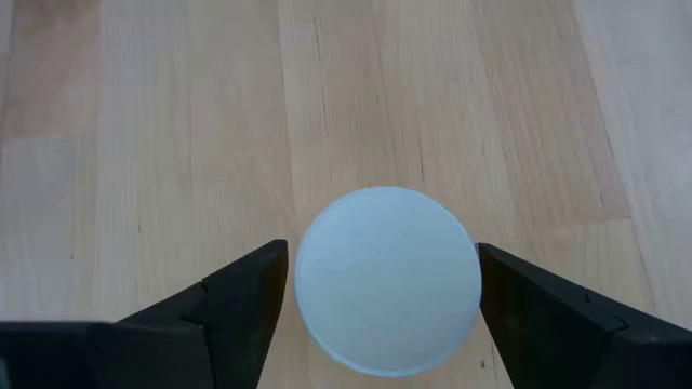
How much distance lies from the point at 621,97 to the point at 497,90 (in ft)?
0.18

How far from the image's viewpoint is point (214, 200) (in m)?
0.16

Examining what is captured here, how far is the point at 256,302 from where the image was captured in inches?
3.18

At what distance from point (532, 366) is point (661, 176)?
0.13 m

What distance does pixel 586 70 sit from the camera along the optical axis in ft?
0.52

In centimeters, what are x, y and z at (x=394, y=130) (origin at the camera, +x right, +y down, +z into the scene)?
(2.0, -3.1, 15.9)

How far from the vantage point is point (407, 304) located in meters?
0.08

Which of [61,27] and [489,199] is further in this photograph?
[61,27]

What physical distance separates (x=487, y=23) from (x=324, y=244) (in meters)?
0.14

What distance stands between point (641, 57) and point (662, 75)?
1.2cm

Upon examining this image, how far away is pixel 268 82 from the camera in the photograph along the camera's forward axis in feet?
0.55

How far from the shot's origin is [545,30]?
0.16 m

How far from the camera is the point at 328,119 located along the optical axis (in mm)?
162

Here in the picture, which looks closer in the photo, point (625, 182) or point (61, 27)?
point (625, 182)

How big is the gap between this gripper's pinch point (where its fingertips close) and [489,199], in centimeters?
6.8

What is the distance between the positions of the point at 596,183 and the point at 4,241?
0.27 m

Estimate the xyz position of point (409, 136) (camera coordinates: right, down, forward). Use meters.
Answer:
(0.027, -0.028, 0.158)

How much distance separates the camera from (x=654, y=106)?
0.504ft

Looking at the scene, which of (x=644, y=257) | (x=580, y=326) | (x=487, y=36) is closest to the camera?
(x=580, y=326)

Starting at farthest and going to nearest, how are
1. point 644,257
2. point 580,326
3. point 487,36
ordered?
point 487,36 → point 644,257 → point 580,326

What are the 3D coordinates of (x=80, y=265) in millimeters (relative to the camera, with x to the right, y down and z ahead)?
(-122, 31, 157)

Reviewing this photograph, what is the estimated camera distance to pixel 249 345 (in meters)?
0.08

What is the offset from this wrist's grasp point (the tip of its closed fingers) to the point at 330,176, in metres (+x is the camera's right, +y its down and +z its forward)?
(-0.018, -0.028, 0.047)

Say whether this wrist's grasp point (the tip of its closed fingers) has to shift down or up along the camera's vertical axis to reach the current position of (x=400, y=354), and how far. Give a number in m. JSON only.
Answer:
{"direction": "down", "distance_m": 0.017}

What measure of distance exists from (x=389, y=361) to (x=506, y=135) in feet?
0.38

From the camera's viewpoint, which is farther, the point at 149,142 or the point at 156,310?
the point at 149,142

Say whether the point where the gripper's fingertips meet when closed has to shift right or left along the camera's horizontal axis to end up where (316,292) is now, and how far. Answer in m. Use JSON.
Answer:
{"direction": "left", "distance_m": 0.018}
